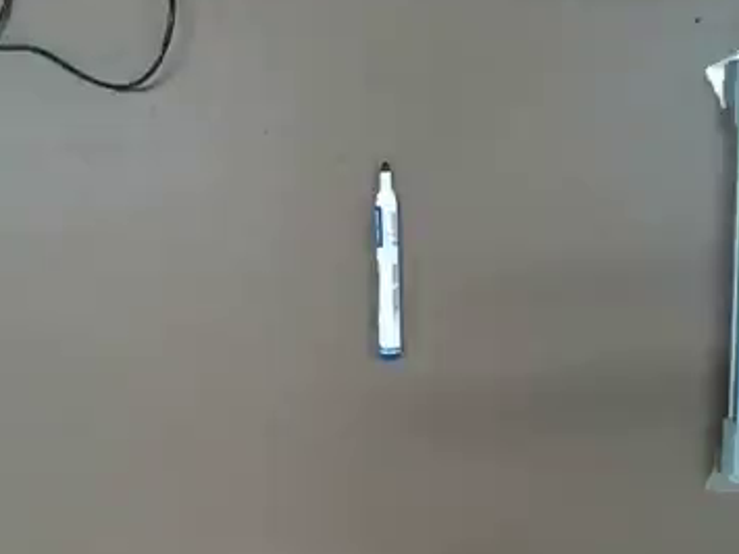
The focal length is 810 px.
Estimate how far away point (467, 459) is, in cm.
59.2
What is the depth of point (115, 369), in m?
0.596
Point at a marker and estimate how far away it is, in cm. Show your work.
Pixel: (386, 203)
Opposite edges: (386, 163), (390, 359)
Size in the image = √((390 - 386)² + (359 - 163)²) = 196 px
Actual size ≈ 13.7 cm
Depth = focal length · actual size / size in the image = 810 · 13.7 / 196 = 56.6 cm
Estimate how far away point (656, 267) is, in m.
0.563
